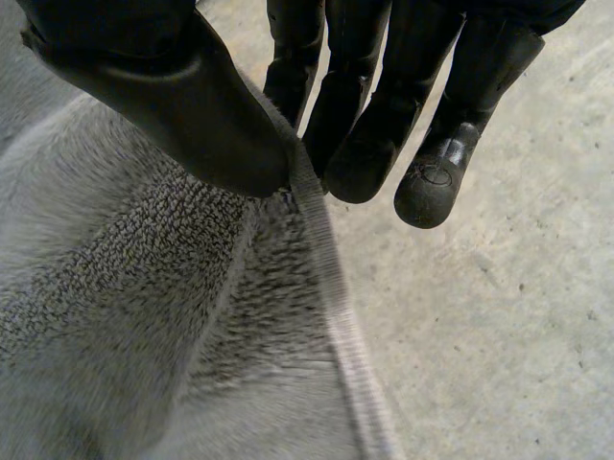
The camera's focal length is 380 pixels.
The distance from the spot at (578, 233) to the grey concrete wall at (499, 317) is 19.2cm.
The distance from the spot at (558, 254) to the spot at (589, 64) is 34.1cm.
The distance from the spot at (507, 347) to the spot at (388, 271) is 23.4cm.
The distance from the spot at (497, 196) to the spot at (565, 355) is 28.2cm.
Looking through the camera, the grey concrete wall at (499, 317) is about 64.5cm away.
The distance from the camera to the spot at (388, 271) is 71.2cm.
